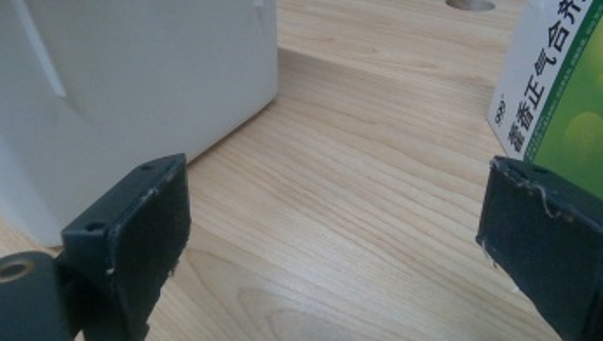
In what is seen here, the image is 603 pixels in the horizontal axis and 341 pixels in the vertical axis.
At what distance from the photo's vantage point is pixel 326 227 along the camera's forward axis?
16.8 centimetres

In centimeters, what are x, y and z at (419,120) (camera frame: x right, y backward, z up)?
(7.2, -23.1, 3.0)

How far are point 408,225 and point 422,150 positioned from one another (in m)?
0.056

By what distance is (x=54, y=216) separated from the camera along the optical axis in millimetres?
140

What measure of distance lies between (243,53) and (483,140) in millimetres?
142

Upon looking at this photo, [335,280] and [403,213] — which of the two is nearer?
[335,280]

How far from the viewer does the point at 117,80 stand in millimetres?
139

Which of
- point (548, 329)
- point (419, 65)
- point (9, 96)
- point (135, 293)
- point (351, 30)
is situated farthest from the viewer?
point (351, 30)

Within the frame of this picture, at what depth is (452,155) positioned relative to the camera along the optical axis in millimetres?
205

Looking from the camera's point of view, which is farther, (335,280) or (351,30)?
(351,30)

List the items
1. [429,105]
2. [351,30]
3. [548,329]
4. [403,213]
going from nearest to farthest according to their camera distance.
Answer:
1. [548,329]
2. [403,213]
3. [429,105]
4. [351,30]

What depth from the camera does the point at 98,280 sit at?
6.4cm

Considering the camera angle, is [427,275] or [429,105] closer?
[427,275]

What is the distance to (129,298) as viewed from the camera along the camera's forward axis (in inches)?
2.67

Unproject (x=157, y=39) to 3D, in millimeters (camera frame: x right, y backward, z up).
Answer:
(-57, -147, 52)

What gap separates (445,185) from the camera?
18.8 centimetres

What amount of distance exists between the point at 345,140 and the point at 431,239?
0.254ft

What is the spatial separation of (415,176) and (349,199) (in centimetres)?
3.8

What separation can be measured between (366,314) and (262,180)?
84mm

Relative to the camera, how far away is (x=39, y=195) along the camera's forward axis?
132 millimetres

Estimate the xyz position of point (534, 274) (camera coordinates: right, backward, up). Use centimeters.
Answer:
(4.8, -7.9, -2.1)

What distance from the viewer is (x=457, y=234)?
0.540 feet

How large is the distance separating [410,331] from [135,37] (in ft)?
0.477
